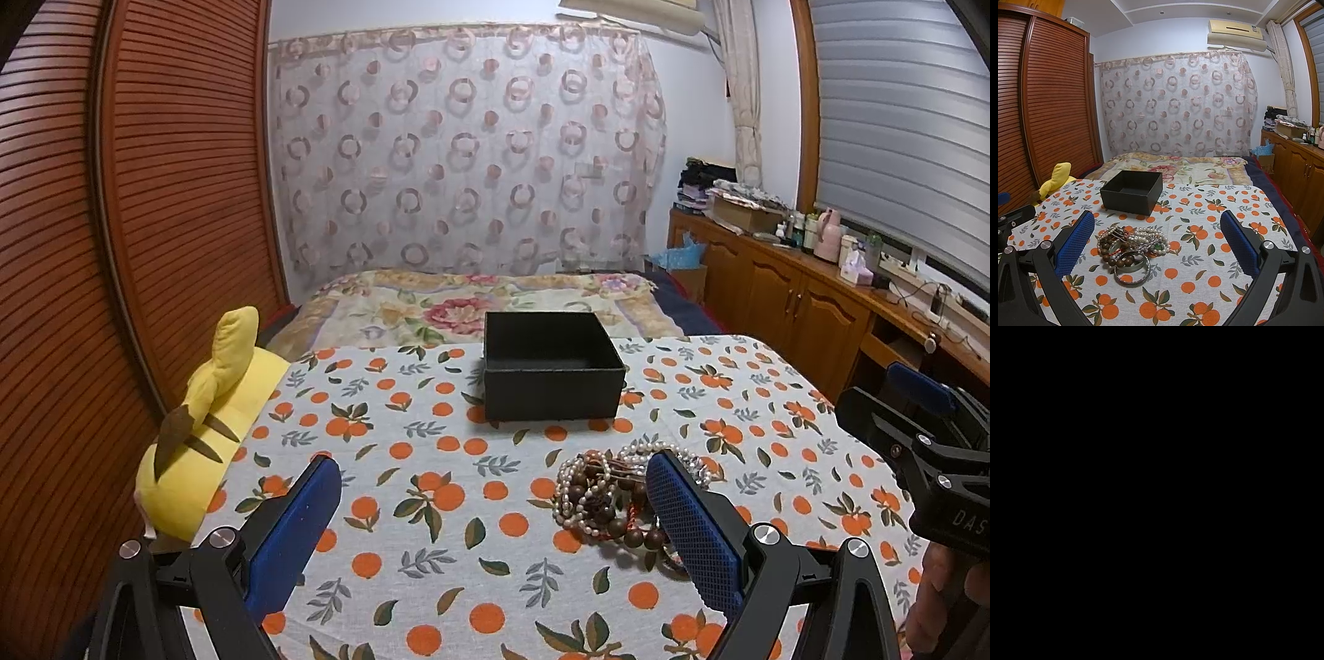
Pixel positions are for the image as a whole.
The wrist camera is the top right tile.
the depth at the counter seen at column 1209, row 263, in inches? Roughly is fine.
Approximately 8in
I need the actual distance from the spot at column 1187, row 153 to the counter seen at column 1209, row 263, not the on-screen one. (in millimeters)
Approximately 2104mm
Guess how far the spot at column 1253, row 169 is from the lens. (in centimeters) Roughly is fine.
Approximately 117cm
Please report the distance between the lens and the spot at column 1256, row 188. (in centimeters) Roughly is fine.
Approximately 41cm
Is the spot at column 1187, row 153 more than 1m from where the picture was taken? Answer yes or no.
Yes
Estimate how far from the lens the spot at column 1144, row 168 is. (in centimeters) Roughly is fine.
Approximately 137cm
